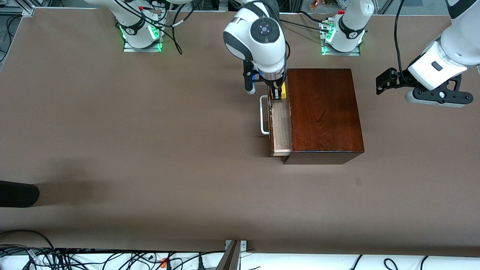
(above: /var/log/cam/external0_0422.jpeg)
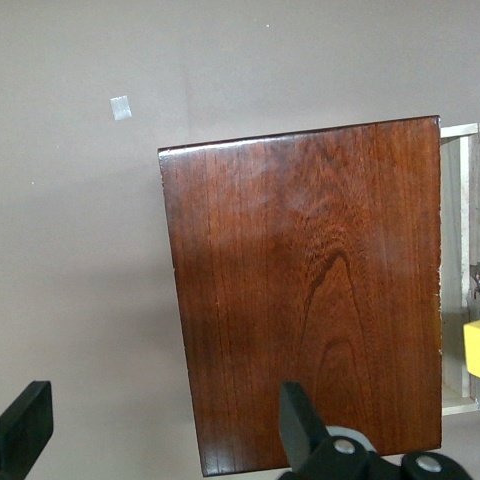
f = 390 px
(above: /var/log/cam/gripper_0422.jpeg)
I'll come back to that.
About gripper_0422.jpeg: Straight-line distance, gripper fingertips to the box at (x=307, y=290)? ~243 mm
